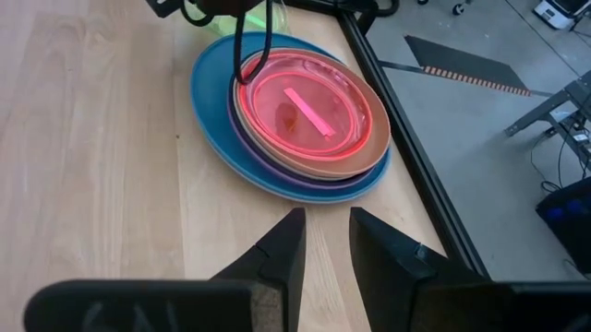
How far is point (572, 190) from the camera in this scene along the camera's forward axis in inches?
72.26

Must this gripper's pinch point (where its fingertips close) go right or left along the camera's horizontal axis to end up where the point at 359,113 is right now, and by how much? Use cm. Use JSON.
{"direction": "right", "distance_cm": 6.8}

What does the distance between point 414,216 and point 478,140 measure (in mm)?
2184

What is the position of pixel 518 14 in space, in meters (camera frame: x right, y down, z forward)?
(3.295, -2.281, 4.390)

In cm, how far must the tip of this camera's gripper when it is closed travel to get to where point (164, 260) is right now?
19.2

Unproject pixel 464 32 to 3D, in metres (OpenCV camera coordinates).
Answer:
(1.839, -1.485, 3.253)

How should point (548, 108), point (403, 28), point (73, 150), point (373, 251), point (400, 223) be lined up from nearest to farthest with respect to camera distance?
point (373, 251), point (73, 150), point (400, 223), point (548, 108), point (403, 28)

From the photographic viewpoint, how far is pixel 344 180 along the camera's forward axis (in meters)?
0.322

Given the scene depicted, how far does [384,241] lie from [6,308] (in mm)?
259

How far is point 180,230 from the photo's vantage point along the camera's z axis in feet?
0.866

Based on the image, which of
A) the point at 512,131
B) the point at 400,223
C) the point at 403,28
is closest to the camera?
the point at 400,223

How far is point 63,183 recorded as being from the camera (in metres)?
0.250

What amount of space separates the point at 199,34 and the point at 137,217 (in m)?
0.275

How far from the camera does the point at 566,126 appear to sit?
2213 mm

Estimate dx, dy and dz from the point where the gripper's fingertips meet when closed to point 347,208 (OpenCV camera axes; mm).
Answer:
(47, 29, 232)

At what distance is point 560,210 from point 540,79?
2.167 metres

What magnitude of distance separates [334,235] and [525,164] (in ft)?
8.339

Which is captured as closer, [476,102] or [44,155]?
[44,155]

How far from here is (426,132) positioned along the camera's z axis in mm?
2008

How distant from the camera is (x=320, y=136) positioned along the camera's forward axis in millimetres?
333

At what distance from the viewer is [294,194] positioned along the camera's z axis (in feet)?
0.995

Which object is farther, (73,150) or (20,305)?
(73,150)

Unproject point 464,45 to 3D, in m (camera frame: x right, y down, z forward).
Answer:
(1.737, -1.261, 3.057)

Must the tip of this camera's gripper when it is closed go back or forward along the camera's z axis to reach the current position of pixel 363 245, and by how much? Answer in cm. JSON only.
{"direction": "back", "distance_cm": 2.2}

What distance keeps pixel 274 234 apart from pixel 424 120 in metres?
2.214

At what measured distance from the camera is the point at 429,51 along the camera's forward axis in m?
2.704

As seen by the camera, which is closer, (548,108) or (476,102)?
(548,108)
